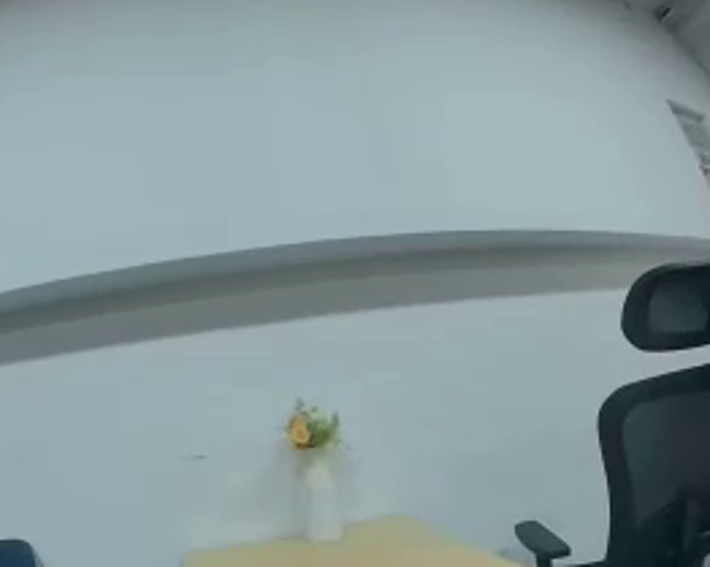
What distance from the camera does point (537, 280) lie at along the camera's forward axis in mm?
1596

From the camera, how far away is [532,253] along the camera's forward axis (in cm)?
162.9

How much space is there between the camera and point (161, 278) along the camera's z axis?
105.8cm

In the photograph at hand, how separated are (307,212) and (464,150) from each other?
629 millimetres

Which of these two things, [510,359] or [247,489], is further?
[510,359]

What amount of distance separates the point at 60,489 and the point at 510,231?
1.595 m

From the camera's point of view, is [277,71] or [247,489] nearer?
[247,489]

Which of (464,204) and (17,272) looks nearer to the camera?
(17,272)

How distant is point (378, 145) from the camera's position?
1.336 metres

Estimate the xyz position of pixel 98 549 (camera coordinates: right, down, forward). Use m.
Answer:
(-0.660, 0.726, 0.806)

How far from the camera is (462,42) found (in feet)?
5.632

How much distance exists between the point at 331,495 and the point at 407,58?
4.905ft

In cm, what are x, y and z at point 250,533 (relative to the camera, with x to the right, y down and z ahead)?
(-24.8, 68.5, 97.5)

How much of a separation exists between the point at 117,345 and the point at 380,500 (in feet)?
2.963

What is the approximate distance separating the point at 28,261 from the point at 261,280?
673mm

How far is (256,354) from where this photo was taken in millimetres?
1151

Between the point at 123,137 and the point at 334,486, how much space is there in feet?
3.759

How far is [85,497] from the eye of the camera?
0.842m

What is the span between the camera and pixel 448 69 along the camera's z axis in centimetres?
160.8

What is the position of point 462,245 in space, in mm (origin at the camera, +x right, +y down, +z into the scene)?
(350, -126, 1443)

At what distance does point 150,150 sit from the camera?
3.504 feet
